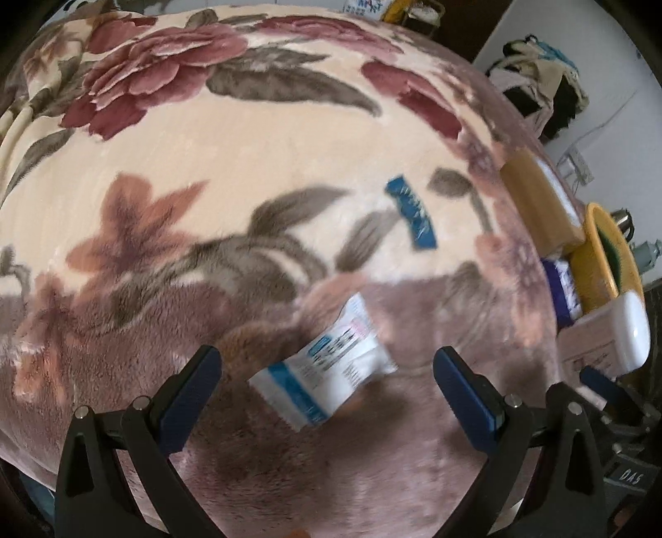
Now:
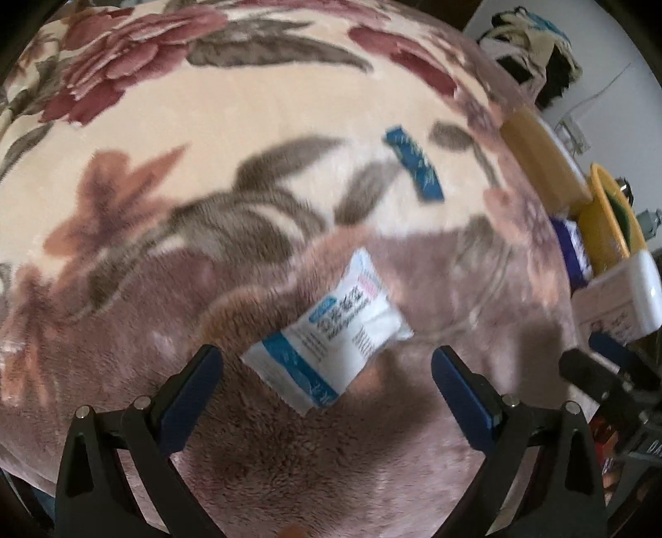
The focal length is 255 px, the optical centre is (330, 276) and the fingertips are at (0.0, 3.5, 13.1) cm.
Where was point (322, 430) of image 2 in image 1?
[313, 445]
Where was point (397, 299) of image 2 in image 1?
[385, 338]
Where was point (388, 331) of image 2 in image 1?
[374, 366]
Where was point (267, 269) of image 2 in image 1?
[275, 308]
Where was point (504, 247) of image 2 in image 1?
[489, 291]
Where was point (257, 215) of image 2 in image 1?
[269, 259]
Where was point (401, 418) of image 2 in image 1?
[381, 439]
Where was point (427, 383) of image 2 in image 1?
[406, 410]
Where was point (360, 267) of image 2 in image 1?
[355, 311]
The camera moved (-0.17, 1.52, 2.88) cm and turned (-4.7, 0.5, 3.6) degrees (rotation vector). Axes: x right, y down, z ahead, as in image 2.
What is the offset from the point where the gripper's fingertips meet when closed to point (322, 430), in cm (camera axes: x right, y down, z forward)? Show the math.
In image 1: (313, 445)
Lens distortion: too large to triangulate
Depth by eye: about 13.7 cm
Right of the camera: about -0.5 cm
Down from the camera: about 9.6 cm
Offset = (right, down, depth) - fingertips = (-0.5, 9.6, 13.7) - (0.0, 3.5, 13.1) = (-0.5, 6.1, 0.6) cm
Would closing now pinch that exact spot? no
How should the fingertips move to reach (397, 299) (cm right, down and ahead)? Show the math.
In image 1: (385, 338)
Lens distortion: too large to triangulate
Depth by eye: about 18.0 cm
Right of the camera: about 4.9 cm
Down from the camera: about 1.7 cm
Offset = (right, down, depth) - fingertips = (4.9, 1.7, 18.0) - (0.0, 3.5, 13.1) = (4.9, -1.8, 4.9) cm
Would closing now pinch that exact spot? no
